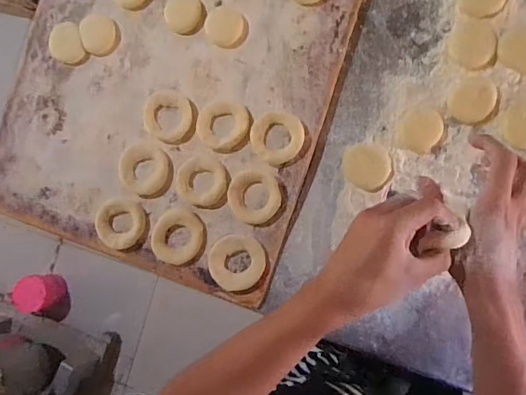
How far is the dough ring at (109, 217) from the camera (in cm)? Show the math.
Edges: (94, 224), (149, 224)
Actual size ~ 6.9 cm
Size in pixels = 149 - 94 = 55 px
Focal length ~ 440 px
Depth = focal length * actual size / size in pixels = 440 * 6.9 / 55 = 55.2 cm
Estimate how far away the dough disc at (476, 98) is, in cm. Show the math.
Edges: (447, 101), (497, 101)
Actual size ~ 5.9 cm
Size in pixels = 497 - 447 = 50 px
Depth = focal length * actual size / size in pixels = 440 * 5.9 / 50 = 51.9 cm
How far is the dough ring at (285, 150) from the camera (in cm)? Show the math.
Edges: (249, 139), (305, 139)
Actual size ~ 6.8 cm
Size in pixels = 305 - 249 = 56 px
Depth = focal length * actual size / size in pixels = 440 * 6.8 / 56 = 53.4 cm
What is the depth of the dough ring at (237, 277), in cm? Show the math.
Edges: (208, 264), (266, 264)
Actual size ~ 7.2 cm
Size in pixels = 266 - 208 = 58 px
Depth = focal length * actual size / size in pixels = 440 * 7.2 / 58 = 54.6 cm
